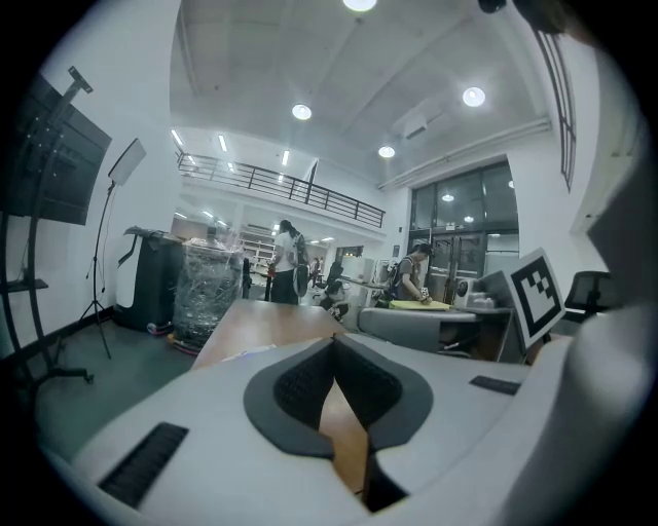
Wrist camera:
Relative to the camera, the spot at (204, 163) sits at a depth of 351 cm.
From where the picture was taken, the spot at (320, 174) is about 525 cm away.
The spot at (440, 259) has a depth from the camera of 420 cm.
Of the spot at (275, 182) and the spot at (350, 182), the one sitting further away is the spot at (350, 182).
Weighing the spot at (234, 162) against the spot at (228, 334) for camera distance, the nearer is the spot at (228, 334).
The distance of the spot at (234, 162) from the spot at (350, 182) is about 415 cm.
